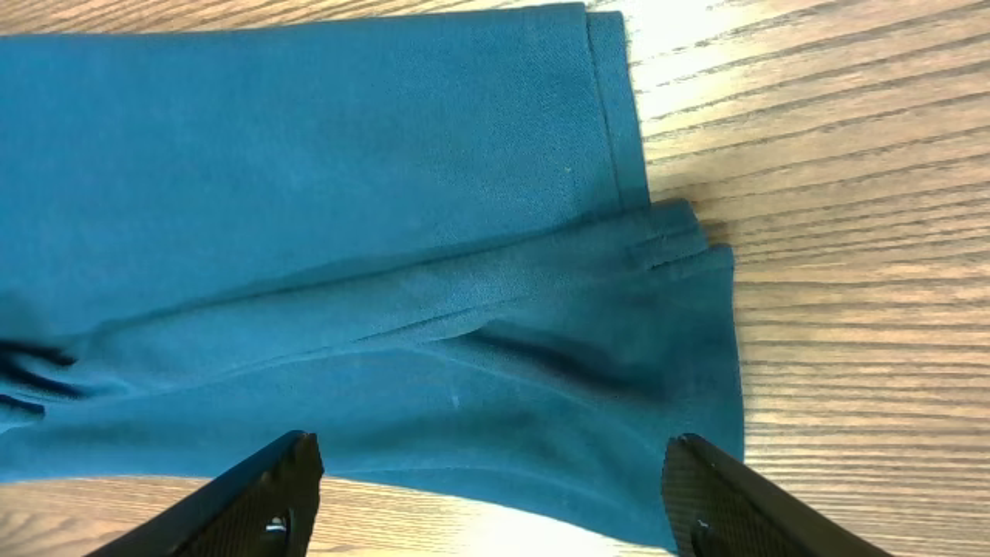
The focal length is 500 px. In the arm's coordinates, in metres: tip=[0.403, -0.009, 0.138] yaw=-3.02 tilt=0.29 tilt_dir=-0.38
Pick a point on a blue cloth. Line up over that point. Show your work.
Blue cloth: pixel (342, 246)
Spot straight below the gripper: (571, 270)
Offset right in the picture ≈ -0.117 m
Offset up in the picture ≈ 0.002 m
Picture right, in the arm's axes = (cos(yaw), sin(yaw)) = (cos(-3.02), sin(-3.02)) = (-0.993, -0.121)
Picture up, in the arm's axes = (-sin(yaw), cos(yaw)) = (0.121, -0.993)
Move = offset right × picture right + offset up × picture up = -0.117 × (-0.993, -0.121) + 0.002 × (0.121, -0.993) = (0.116, 0.012) m
Goal = tip + move = (0.403, -0.009) + (0.116, 0.012) = (0.519, 0.003) m
Length of the move = √(0.116² + 0.012²) = 0.117 m
Lined up to begin with (within 0.02 m)? 0.117 ≥ 0.02, so no
